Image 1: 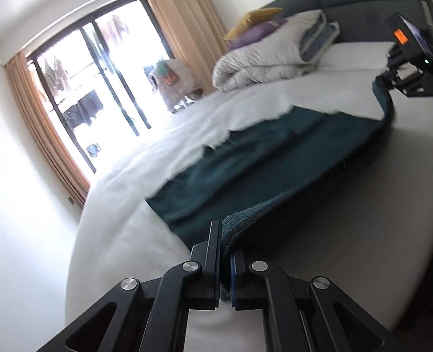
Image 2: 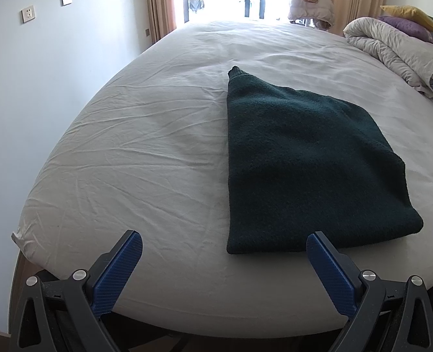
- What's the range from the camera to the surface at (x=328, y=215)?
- About 0.16 meters.
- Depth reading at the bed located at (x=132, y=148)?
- About 0.25 meters.
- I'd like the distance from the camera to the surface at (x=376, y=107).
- About 0.36 meters.
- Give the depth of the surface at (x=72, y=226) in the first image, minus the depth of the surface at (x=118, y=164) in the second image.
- 1.32 meters.
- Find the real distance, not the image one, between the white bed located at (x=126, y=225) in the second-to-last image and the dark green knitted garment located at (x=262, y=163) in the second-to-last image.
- About 0.35 meters.
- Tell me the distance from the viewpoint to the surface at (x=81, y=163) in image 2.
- About 0.24 meters.
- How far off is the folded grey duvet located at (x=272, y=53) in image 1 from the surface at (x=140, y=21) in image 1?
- About 2.41 meters.
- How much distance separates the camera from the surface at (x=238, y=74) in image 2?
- About 0.31 meters.
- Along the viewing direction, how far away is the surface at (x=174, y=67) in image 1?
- About 2.11 meters.
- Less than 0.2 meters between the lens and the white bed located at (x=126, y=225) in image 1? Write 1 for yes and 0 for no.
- 0
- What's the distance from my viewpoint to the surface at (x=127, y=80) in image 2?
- About 0.37 meters.
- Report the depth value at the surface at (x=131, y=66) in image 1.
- About 2.32 meters.
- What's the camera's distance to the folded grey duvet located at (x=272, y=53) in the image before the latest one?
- About 1.02 meters.
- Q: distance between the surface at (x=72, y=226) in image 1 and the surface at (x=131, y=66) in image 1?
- About 2.18 meters.
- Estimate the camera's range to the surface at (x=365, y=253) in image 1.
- About 0.17 meters.
